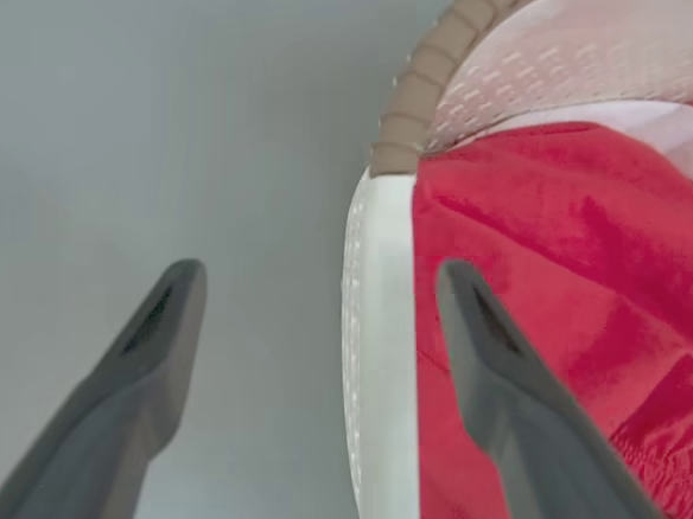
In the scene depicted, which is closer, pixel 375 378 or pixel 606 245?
pixel 375 378

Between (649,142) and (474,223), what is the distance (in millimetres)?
85

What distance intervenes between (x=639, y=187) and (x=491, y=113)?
0.058 m

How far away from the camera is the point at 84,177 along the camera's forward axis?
0.243 meters

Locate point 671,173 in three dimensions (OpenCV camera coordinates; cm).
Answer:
(10.8, -2.9, 20.0)

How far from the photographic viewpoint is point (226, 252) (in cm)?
25.4

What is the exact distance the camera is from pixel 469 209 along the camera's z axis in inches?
7.33

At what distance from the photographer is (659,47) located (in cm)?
19.3

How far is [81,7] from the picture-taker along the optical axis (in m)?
0.231

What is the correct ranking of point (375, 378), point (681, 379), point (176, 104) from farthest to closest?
1. point (176, 104)
2. point (681, 379)
3. point (375, 378)

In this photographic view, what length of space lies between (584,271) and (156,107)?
182 millimetres

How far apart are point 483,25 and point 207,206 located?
0.160 metres

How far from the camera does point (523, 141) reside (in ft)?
0.690

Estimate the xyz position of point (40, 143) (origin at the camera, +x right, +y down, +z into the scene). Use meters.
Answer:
(-0.130, -0.050, 0.236)

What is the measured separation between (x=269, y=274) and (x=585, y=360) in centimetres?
13.0

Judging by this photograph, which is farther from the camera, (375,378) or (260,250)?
(260,250)

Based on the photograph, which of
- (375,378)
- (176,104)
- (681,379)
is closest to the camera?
(375,378)

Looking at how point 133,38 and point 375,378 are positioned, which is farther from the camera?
point 133,38

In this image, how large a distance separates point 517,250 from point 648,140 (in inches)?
3.14

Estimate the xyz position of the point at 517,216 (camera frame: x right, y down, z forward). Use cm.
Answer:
(5.4, -1.4, 18.6)

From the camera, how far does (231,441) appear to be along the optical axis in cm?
24.4

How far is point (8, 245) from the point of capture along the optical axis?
23.6 cm

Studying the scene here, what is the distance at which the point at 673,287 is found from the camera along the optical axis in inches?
7.78
